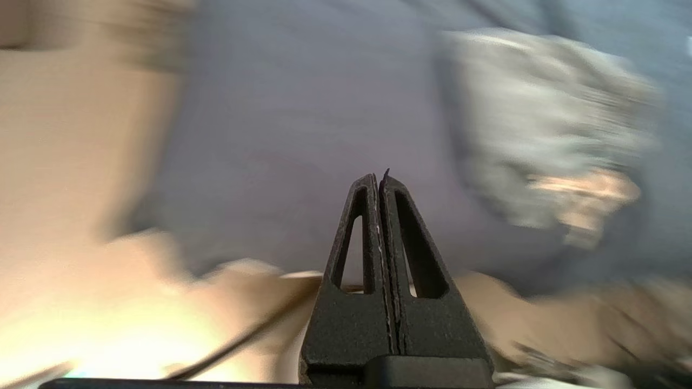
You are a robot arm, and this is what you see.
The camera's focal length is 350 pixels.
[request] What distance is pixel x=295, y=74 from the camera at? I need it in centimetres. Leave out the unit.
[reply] 46.5
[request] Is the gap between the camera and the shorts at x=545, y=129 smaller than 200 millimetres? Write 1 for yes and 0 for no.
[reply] 0
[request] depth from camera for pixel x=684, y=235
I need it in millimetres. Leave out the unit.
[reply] 602
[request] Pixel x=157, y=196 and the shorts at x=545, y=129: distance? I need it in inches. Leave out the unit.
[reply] 20.5
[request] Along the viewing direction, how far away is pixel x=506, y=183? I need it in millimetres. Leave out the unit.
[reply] 491
